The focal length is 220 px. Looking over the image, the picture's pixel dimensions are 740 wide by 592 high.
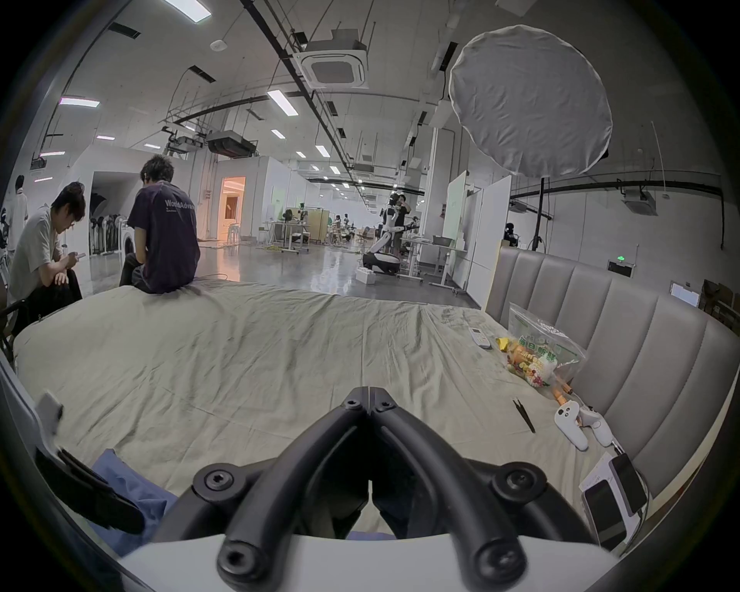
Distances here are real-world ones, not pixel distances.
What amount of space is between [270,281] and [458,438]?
10.027 feet

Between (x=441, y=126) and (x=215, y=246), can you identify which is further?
(x=215, y=246)

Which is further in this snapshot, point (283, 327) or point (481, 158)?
point (481, 158)

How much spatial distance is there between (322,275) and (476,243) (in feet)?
8.357

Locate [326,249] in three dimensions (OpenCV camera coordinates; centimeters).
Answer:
(-130.2, -138.6, 632.8)

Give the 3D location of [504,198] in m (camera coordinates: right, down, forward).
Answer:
(1.643, -1.198, 2.182)

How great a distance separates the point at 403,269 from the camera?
4.451 metres

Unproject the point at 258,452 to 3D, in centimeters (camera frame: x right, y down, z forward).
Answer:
(-16.6, 23.1, 24.2)

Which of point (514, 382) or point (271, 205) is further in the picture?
point (271, 205)

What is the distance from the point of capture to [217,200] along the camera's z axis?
5.757 meters

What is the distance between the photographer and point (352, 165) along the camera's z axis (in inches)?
267.61

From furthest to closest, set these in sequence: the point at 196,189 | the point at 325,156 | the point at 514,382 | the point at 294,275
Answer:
the point at 325,156 > the point at 196,189 > the point at 294,275 > the point at 514,382

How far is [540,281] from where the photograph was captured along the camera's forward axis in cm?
63.8

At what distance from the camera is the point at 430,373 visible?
50.7 cm

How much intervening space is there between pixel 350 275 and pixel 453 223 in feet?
7.026

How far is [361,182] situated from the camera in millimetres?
6662

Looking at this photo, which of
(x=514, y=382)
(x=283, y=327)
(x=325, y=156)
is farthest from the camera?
(x=325, y=156)

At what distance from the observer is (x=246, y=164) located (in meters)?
5.582

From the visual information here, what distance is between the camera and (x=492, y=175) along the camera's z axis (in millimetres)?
5338

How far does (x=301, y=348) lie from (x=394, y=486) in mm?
513

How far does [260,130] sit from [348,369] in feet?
26.982

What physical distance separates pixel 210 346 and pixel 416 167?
298.46 inches

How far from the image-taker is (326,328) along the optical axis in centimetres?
66.9
